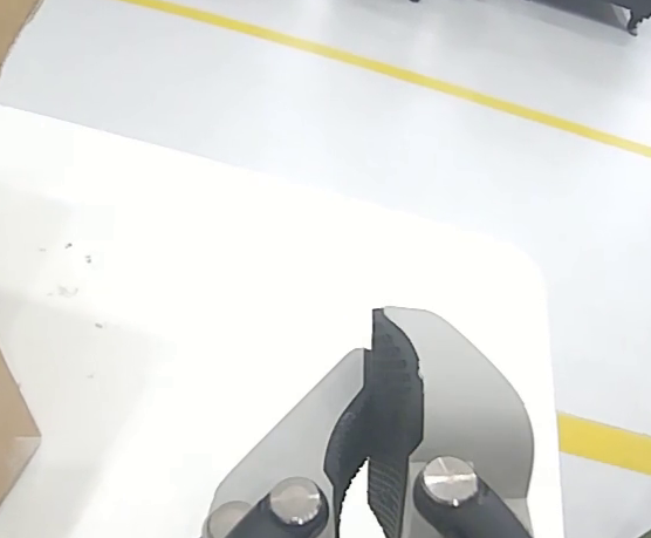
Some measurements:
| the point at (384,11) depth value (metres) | 2.58 |
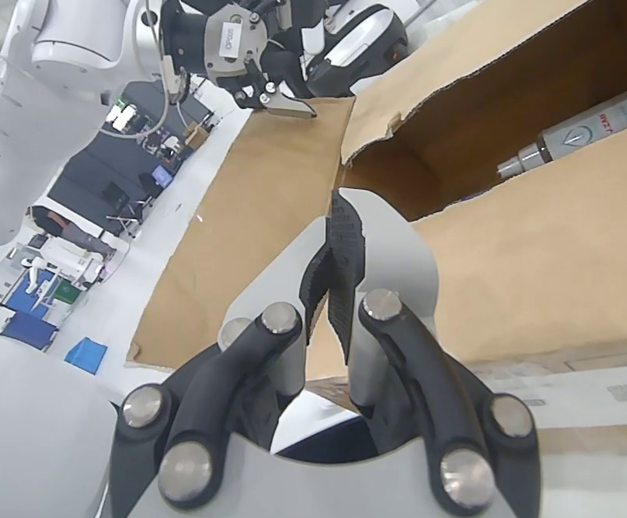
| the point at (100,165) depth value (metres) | 4.63 |
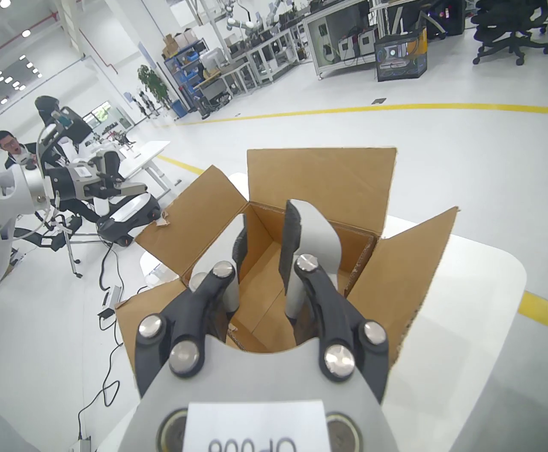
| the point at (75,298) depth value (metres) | 2.03 |
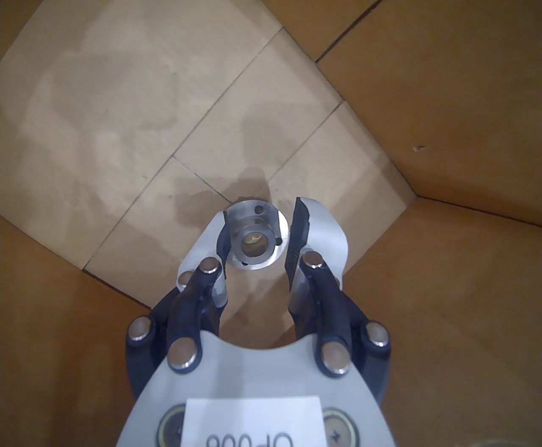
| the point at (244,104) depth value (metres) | 0.13 |
